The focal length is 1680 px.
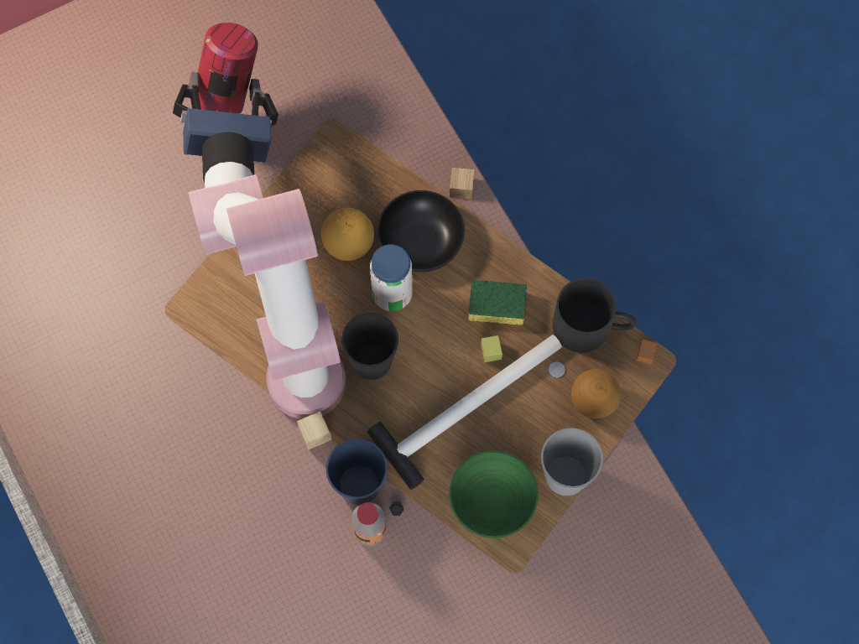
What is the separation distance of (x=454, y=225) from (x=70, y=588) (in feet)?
2.68

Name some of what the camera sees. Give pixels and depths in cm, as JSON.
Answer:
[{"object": "block", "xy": [647, 351], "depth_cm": 258.9}, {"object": "bowl", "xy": [423, 228], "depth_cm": 267.4}]

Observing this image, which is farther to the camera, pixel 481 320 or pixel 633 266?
pixel 633 266

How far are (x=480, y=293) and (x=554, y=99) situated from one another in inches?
45.35

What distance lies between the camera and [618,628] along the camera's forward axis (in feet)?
8.10

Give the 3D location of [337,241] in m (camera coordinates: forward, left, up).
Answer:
(2.597, 0.142, 0.124)

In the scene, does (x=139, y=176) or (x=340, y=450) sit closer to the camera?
(x=340, y=450)

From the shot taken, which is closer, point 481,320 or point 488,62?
point 481,320

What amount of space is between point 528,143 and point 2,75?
4.087 ft

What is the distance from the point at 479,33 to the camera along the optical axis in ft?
12.15

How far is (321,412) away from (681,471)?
1.07m

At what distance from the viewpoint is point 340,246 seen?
8.528 feet

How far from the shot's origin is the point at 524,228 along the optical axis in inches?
139.71

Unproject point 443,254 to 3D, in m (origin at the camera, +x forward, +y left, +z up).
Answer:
(2.654, -0.022, 0.107)

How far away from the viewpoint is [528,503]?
250.4 cm

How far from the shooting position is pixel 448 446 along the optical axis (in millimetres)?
2558

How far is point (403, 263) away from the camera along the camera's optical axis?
8.245 feet

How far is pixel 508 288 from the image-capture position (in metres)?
2.61
